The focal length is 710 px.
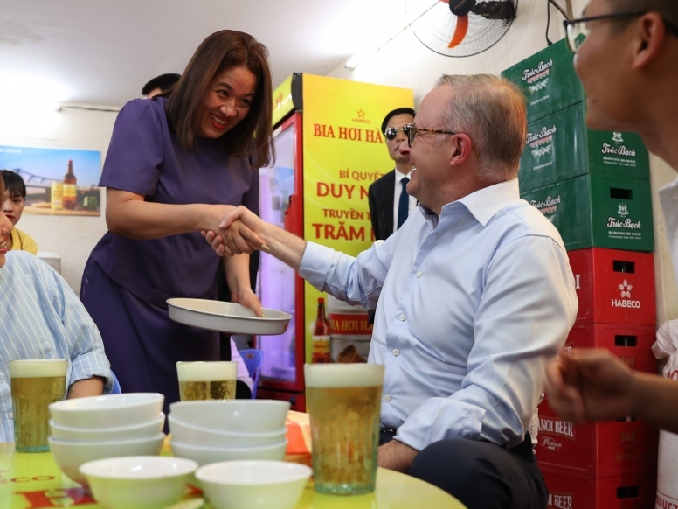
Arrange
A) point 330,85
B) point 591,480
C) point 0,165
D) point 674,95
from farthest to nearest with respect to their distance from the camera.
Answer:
point 0,165, point 330,85, point 591,480, point 674,95

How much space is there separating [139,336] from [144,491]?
1.54 metres

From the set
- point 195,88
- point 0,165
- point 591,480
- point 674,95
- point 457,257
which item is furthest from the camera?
point 0,165

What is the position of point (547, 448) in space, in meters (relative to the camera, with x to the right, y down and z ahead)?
(0.97, 0.91, 3.38)

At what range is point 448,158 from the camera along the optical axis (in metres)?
1.87

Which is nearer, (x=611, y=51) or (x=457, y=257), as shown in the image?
(x=611, y=51)

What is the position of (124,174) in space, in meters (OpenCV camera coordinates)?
(-0.64, -0.24, 2.06)

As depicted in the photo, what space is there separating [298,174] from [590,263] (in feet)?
8.05

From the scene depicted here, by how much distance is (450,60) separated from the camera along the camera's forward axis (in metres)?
5.14

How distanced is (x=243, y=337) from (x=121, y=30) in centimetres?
281

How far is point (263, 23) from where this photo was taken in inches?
226

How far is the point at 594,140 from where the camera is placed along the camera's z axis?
3380 mm

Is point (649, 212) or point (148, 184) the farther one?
point (649, 212)

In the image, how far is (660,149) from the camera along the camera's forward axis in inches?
43.0

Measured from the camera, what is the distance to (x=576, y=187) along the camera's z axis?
341 cm

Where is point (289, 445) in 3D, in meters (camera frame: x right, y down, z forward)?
(-0.07, 0.29, 1.06)

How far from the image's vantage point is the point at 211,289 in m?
2.35

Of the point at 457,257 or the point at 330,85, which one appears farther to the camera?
the point at 330,85

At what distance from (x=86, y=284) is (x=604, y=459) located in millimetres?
2283

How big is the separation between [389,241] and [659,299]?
74.3 inches

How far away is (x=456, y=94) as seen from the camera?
1.89 metres

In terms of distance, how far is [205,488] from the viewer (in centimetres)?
67

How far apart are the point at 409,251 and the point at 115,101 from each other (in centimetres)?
680
